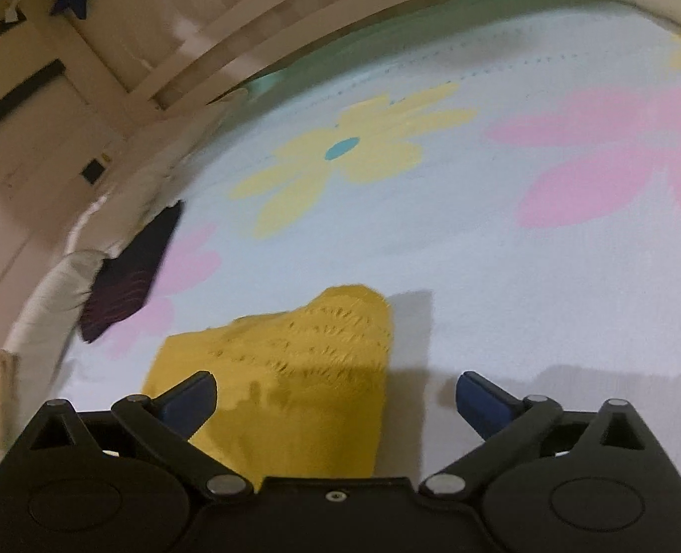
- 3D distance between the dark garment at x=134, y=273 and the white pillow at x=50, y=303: 22 centimeters
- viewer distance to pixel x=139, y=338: 41 centimeters
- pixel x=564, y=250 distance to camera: 20 centimeters
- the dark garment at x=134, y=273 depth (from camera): 53 centimeters
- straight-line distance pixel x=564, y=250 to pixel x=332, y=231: 20 centimeters
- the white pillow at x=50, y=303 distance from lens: 53 centimeters
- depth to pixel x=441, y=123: 36 centimeters
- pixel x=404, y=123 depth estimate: 39 centimeters
